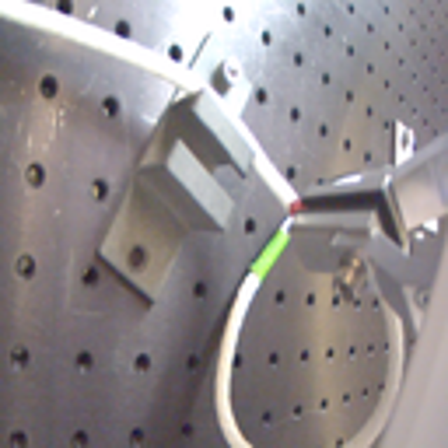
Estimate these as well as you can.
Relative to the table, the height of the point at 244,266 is 0.0 cm.
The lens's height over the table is 13.1 cm.
